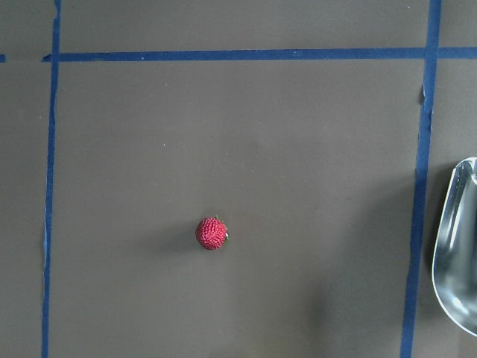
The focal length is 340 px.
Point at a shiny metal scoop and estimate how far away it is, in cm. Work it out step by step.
Pixel: (457, 246)
Opposite edges: (454, 168), (454, 322)
Size in the image = 322 - 168 = 154 px
Actual size ≈ 12.5 cm
Distance = focal length * actual size / size in the image = 340 * 12.5 / 154 = 27.6 cm
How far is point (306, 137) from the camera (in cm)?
33.8
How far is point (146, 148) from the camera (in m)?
0.378
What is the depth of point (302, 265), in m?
0.344
